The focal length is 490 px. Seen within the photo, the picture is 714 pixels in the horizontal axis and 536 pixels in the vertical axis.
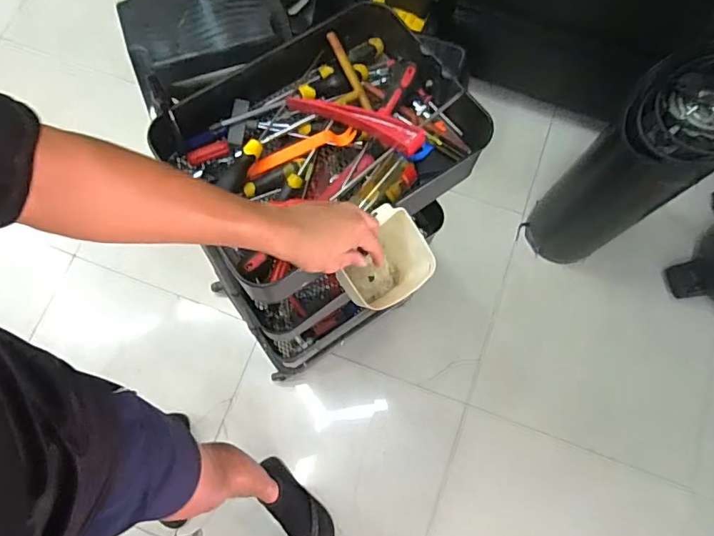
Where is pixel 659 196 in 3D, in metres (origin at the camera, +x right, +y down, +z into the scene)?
(0.656, -0.151, 1.160)

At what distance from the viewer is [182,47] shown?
47.21 inches

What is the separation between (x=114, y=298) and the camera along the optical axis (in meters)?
1.37

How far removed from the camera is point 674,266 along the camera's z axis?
1496mm

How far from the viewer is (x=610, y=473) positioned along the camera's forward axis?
4.355 feet

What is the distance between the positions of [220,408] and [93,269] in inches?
22.06

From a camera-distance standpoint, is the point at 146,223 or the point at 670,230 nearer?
the point at 146,223

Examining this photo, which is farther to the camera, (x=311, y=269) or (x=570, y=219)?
(x=570, y=219)

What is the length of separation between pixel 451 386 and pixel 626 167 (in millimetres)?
664

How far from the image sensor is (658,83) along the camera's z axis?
39.72 inches

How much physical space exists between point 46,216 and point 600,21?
4.573 ft

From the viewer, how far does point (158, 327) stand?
1354 mm

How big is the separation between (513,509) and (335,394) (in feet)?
1.76

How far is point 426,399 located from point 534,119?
37.56 inches

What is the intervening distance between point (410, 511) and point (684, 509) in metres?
0.71

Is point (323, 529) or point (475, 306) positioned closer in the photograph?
point (323, 529)

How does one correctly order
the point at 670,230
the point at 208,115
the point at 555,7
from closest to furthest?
1. the point at 208,115
2. the point at 555,7
3. the point at 670,230

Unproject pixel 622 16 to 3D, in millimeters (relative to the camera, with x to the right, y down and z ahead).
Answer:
(632, -599, 1302)

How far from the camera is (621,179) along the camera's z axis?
1.15 meters

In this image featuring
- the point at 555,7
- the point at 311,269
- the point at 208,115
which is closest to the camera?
the point at 311,269

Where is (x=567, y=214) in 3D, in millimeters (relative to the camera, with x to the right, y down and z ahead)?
(536, -132, 1340)

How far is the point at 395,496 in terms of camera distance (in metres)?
1.24

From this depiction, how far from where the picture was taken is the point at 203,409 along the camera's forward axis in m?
1.27
